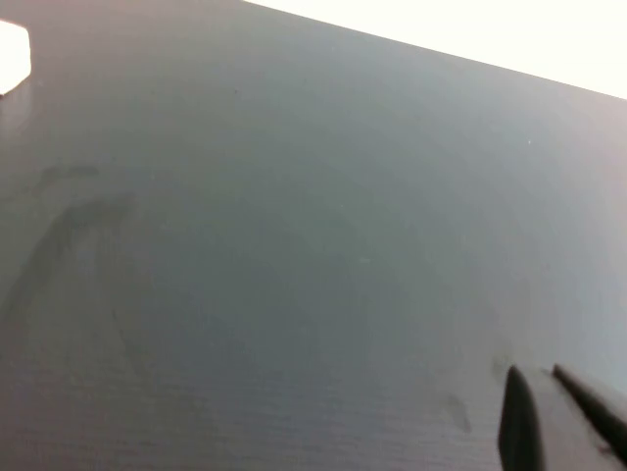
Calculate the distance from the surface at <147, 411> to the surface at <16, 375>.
About 46 millimeters
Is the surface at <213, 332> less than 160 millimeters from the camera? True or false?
False
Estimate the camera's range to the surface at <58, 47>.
About 378 millimeters
